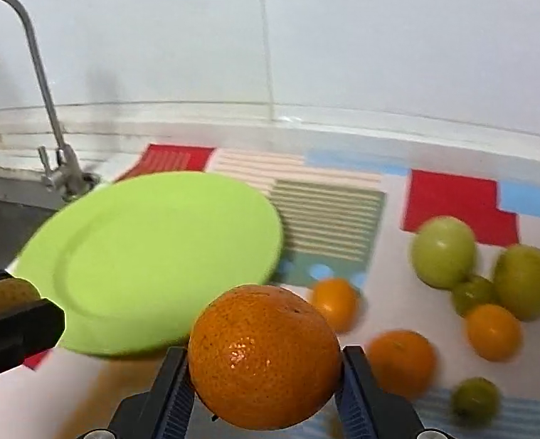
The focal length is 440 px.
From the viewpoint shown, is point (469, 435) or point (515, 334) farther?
point (515, 334)

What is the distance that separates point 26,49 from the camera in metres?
0.51

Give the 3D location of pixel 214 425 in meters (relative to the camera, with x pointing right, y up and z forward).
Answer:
(-0.030, -0.112, 0.220)

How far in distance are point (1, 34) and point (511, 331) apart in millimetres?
686

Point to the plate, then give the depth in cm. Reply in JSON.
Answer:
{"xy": [144, 263], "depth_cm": 33.5}

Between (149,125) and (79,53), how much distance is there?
0.14 meters

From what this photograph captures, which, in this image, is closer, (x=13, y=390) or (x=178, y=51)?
(x=13, y=390)

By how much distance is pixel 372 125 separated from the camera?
16.43 inches

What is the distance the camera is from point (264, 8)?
0.39 m

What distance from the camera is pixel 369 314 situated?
0.28m

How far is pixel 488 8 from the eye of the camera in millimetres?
314

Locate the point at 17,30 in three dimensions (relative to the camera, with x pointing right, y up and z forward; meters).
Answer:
(-0.345, 0.265, 0.492)

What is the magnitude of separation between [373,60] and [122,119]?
1.003 feet

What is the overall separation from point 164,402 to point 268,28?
384 mm

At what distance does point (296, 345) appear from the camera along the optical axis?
97 millimetres

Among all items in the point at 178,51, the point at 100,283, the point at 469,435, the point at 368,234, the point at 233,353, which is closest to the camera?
the point at 233,353

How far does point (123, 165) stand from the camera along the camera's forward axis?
496 millimetres

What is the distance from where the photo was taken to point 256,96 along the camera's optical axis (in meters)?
0.45
